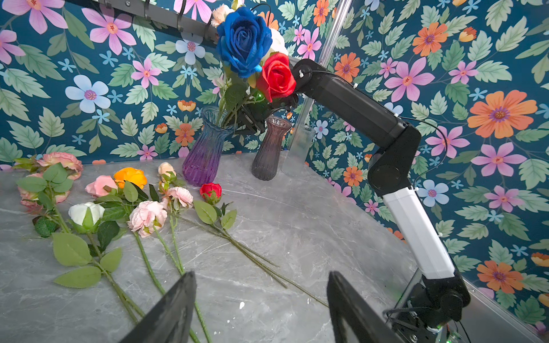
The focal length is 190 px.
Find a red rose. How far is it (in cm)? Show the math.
Pixel: (275, 81)
Edges: (256, 84), (290, 71)
Size in pixels = √((290 - 256)² + (84 - 71)²) = 36 px
Real size ≈ 7.3 cm
Distance from the camera = focal length × real size / size in pixels = 190 × 7.3 / 36 = 38.5 cm
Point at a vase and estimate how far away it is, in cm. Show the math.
Pixel: (266, 161)
Edges: (260, 179), (280, 118)
Size in pixels = √((280 - 260)² + (179 - 118)²) = 64 px
Real size ≈ 22.7 cm
Distance from the camera = focal length × real size / size in pixels = 190 × 22.7 / 64 = 67.4 cm
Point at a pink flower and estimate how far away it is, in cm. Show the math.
Pixel: (409, 79)
Edges: (401, 61), (417, 99)
Size in pixels = √((417 - 401)² + (99 - 61)²) = 41 px
Real size ≈ 14.2 cm
Distance from the camera = focal length × real size / size in pixels = 190 × 14.2 / 41 = 65.8 cm
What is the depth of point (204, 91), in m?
0.675
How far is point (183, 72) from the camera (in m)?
0.607
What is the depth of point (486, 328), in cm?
49.9
